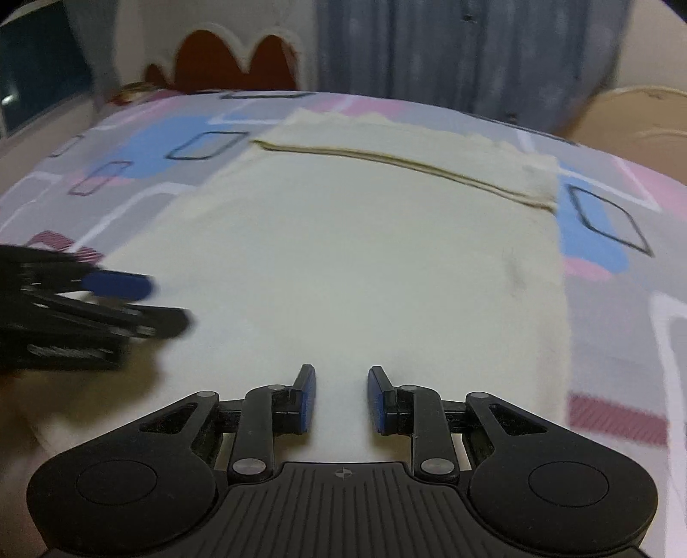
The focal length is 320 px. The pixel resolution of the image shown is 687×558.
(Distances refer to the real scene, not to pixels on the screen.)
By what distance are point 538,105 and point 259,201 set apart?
129.9cm

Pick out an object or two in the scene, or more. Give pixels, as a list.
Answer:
- folded band [408,146]
- bed sheet [623,241]

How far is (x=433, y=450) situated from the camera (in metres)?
0.063

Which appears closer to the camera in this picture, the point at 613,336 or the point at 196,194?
the point at 613,336

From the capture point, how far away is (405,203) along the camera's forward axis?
0.267 meters

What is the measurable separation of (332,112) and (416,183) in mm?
289

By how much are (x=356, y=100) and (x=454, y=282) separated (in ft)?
1.690

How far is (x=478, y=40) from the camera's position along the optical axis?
35.40 inches

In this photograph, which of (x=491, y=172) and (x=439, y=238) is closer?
(x=439, y=238)

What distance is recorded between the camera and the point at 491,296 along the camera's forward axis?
0.629 ft

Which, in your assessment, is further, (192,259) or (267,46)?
(267,46)

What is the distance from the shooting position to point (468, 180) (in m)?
0.300

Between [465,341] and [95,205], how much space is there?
1.457 ft

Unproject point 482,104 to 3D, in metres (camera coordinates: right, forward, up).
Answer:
(0.590, 1.070, 0.808)

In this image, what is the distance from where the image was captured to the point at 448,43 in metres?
0.983

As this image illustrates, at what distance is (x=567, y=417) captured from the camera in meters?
0.131

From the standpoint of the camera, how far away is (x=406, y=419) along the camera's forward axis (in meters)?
0.092

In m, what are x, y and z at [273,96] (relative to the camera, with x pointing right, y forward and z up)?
(-0.154, 0.600, 0.446)
